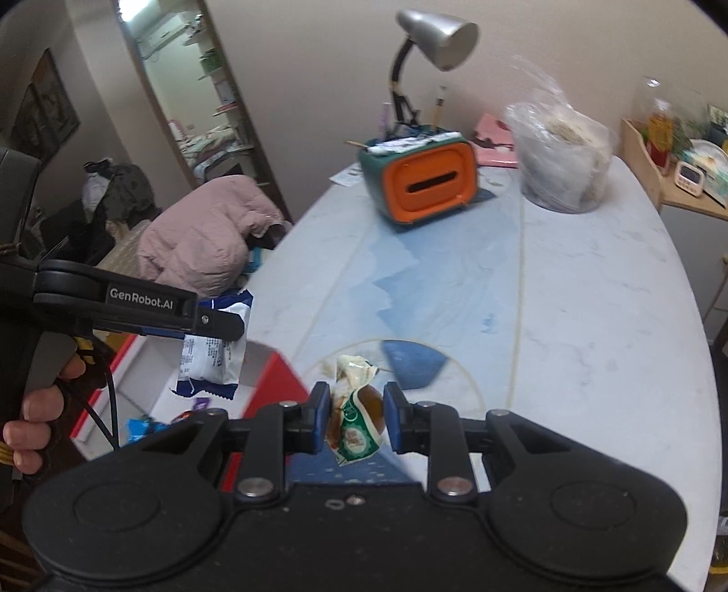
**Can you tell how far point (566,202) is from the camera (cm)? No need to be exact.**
52

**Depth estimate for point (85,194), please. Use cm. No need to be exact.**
149

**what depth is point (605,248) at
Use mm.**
448

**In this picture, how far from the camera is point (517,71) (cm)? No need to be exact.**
67

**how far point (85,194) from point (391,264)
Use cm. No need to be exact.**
206

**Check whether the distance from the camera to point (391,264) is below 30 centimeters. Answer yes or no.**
no

